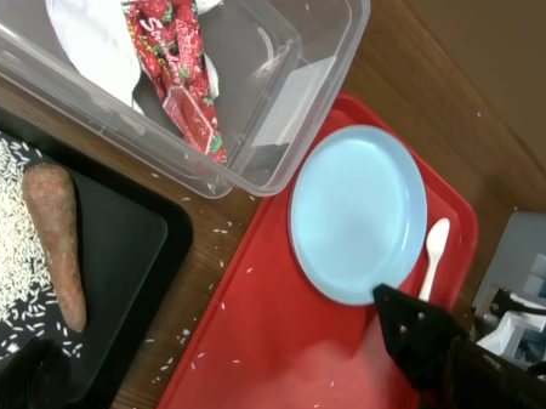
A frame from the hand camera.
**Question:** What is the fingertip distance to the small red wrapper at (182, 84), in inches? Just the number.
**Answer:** 10.5

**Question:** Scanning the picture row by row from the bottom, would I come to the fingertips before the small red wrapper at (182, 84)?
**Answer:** yes

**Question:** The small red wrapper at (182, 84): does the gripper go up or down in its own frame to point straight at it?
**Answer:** up

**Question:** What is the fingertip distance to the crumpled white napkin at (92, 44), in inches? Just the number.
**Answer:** 11.1

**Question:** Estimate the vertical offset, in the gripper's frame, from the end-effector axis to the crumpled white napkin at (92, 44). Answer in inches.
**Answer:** up 2.4

